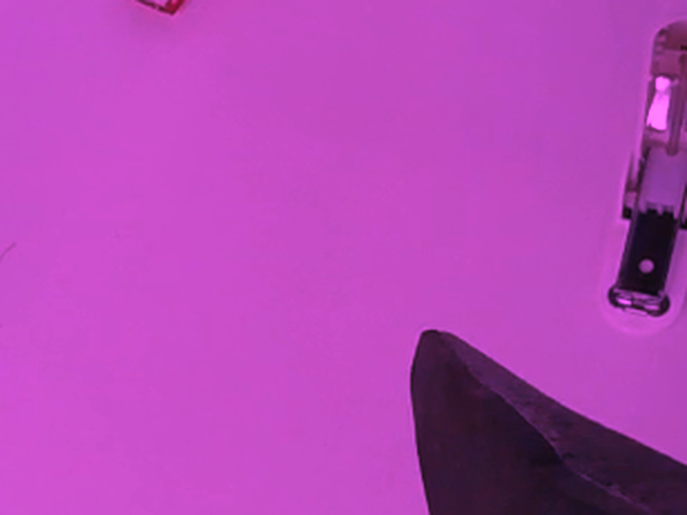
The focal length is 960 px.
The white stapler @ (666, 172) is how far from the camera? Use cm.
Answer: 33.6
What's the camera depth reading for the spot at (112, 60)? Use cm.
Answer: 44.1
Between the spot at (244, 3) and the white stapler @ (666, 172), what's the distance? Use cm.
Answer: 19.7
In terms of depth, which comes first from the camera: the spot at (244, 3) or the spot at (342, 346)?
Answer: spot at (342, 346)
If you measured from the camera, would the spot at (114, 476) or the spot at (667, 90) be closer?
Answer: spot at (667, 90)
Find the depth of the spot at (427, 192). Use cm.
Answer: 37.9
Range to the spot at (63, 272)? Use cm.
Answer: 41.7
